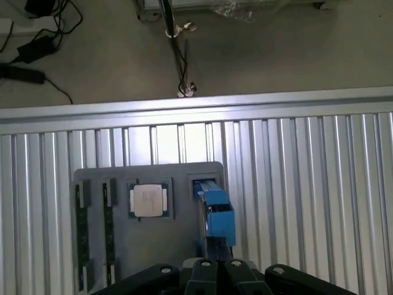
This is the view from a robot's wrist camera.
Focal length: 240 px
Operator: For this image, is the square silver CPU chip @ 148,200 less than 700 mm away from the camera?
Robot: yes
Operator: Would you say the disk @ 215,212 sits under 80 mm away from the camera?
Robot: no
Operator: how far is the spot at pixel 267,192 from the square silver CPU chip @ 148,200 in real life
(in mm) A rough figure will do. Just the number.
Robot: 163
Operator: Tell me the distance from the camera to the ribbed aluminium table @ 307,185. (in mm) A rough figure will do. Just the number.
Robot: 338
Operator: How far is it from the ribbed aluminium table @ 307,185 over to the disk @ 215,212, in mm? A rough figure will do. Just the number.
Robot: 214
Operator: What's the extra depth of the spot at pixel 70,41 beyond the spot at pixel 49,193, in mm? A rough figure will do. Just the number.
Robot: 866
